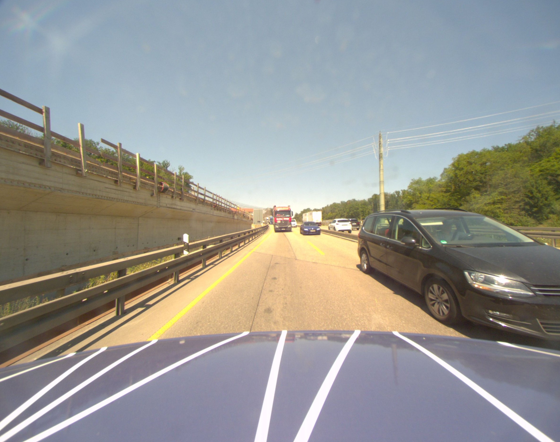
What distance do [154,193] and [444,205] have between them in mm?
83449

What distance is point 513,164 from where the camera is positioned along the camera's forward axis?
54658 millimetres

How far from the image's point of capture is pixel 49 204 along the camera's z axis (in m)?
6.74

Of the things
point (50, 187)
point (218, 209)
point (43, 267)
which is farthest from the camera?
point (218, 209)

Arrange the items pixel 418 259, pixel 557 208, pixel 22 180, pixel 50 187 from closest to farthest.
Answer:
pixel 418 259 → pixel 22 180 → pixel 50 187 → pixel 557 208

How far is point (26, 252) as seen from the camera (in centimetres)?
670

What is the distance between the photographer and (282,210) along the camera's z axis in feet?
100

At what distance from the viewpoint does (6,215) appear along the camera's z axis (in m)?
6.21

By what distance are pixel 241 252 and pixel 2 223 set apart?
27.3ft

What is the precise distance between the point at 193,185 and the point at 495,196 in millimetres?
61883

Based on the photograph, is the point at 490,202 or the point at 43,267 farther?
the point at 490,202

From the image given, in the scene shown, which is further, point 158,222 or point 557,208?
point 557,208

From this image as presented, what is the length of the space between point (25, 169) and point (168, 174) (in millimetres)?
7059

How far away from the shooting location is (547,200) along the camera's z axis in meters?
44.0

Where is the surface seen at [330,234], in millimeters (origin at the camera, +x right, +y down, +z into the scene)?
(5180, 1398, 22011)

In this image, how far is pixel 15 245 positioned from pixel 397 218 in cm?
1070

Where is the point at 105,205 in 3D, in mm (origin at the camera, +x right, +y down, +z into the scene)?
(-6743, -584, 8522)

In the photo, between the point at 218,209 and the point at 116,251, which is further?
the point at 218,209

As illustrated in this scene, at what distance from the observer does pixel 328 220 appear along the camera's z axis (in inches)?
2236

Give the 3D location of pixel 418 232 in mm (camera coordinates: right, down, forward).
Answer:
(3398, 297, 5214)

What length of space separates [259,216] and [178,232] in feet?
41.7

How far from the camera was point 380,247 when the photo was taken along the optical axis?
460 centimetres

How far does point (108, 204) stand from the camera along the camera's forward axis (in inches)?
337
